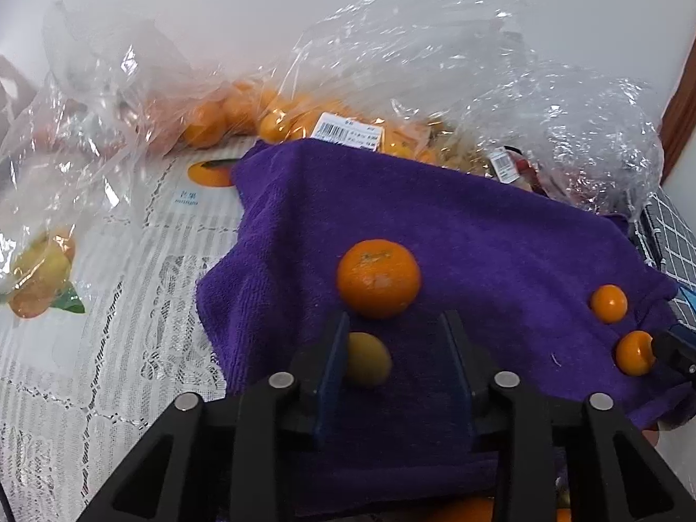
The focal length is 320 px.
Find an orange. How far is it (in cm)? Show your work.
Pixel: (379, 276)
Edges: (337, 279), (420, 279)
Apparent size = 420 - 337 = 83 px
Actual size ≈ 4.2 cm
Depth = focal length · actual size / apparent size = 320 · 4.2 / 83 = 16.2 cm
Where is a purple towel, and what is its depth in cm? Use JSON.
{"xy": [510, 257], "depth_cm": 24.2}
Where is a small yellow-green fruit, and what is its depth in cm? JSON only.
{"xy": [367, 361], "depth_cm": 12.3}
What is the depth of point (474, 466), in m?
0.090
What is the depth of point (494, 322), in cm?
18.7
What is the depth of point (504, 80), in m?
0.314
